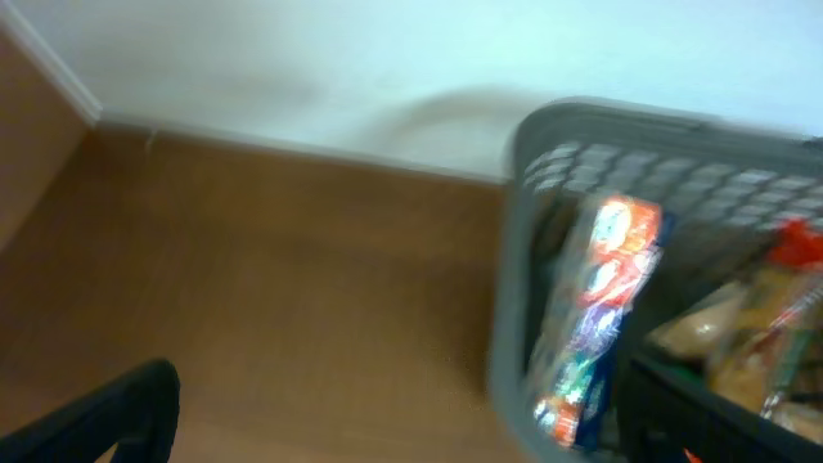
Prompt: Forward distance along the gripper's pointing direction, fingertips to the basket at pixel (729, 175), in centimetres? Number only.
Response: 30.7

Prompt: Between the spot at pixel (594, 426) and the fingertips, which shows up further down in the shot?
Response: the spot at pixel (594, 426)

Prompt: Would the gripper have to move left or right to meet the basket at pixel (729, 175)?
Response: right

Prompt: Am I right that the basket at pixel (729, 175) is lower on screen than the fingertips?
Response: no

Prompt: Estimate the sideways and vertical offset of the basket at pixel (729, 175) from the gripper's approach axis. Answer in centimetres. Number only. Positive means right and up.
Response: [30.2, -5.2]

